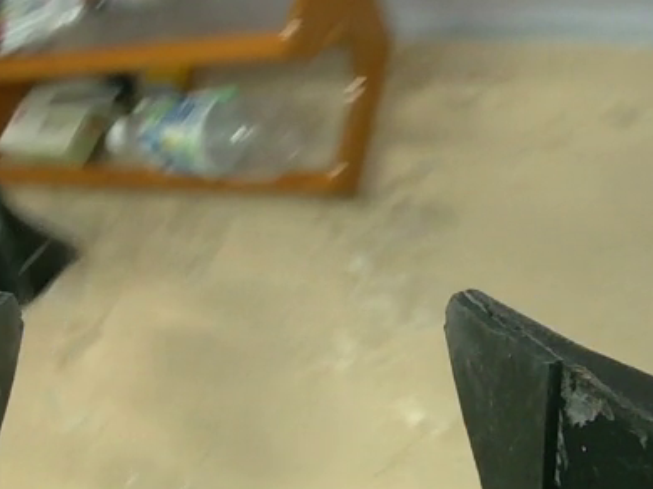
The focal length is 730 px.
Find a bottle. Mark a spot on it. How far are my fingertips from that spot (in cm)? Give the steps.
Where the fingertips would meet: at (232, 304), depth ≈ 15.0 cm
Bottle: at (208, 134), depth ≈ 63.4 cm
Forward = object depth − fingertip depth = 63.4 − 15.0 = 48.4 cm
Right of the fingertips ≈ -2.6 cm
Down from the fingertips ≈ -9.7 cm
Straight-line distance = √(forward² + right² + down²) = √(48.4² + (-2.6)² + (-9.7)²) = 49.4 cm
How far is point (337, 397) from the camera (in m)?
0.56
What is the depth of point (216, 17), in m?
0.67
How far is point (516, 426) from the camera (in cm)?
11.3
